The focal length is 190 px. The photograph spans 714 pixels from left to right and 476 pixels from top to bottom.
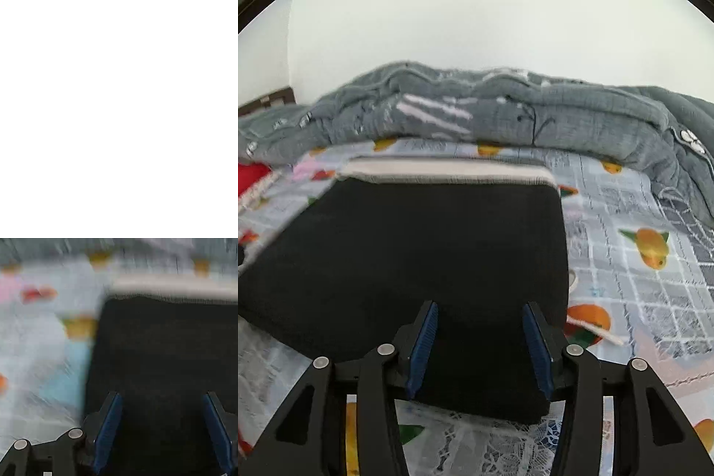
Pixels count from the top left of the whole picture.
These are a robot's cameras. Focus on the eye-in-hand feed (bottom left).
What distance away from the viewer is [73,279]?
1.300 feet

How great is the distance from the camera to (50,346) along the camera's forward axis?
24.3 cm

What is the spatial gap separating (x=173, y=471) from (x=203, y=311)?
187mm

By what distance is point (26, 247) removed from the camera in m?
0.437

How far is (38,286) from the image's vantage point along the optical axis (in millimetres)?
390

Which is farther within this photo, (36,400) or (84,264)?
(84,264)

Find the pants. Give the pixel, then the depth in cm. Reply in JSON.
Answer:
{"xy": [197, 355], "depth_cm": 17.9}

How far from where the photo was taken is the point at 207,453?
0.393 feet

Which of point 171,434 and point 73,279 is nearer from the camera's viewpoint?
point 171,434

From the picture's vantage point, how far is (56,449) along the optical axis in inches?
2.87

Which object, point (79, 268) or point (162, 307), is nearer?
point (162, 307)

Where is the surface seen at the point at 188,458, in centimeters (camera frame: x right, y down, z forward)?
(4.6, 7.4, 12.1)

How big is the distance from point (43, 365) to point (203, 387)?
17.4 cm

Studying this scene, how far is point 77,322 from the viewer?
280mm

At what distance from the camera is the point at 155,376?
0.556 feet

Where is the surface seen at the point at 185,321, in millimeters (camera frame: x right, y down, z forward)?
(75, -41, 212)

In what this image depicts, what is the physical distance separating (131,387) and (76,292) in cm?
26.4

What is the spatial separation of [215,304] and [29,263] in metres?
0.473
